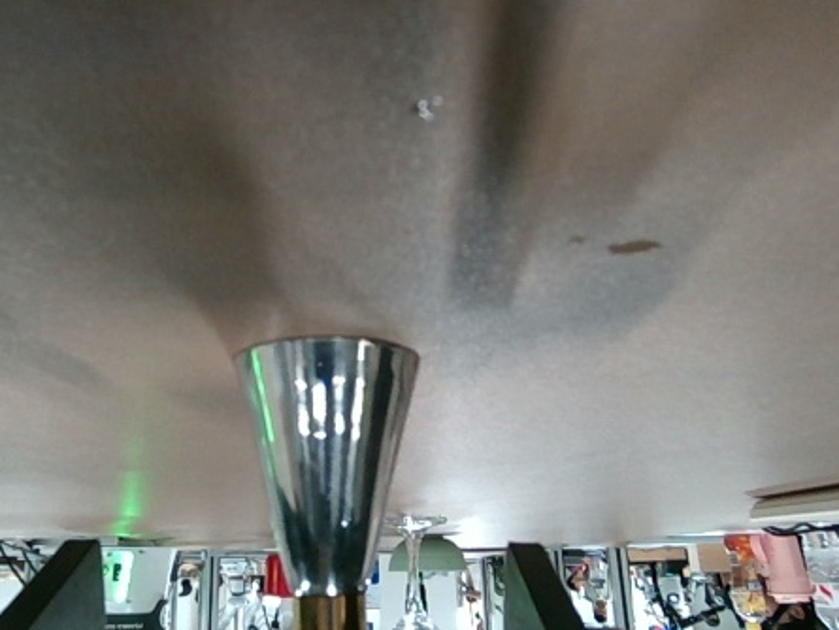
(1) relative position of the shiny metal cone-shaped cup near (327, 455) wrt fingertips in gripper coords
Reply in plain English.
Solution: To get to the shiny metal cone-shaped cup near (327, 455): 0.2 inches right, 1.4 inches up and 0.7 inches back.
